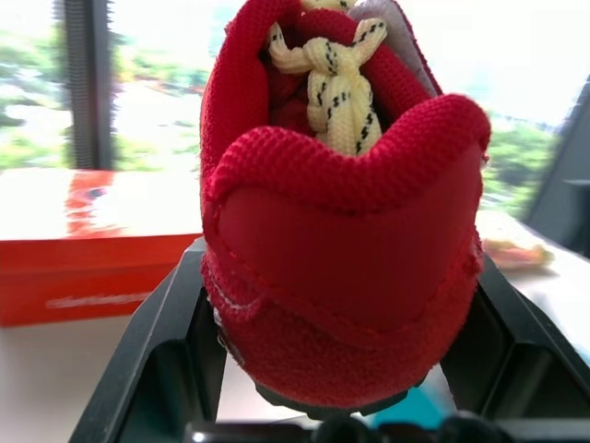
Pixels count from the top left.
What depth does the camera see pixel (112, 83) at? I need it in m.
The camera is separated from pixel (112, 83) by 0.663 meters.
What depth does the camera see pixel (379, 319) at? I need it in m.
As far as I can tell, pixel (379, 319) is 0.057 meters from the camera.
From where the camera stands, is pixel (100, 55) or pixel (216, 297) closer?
The nearer to the camera, of pixel (100, 55) and pixel (216, 297), is pixel (216, 297).
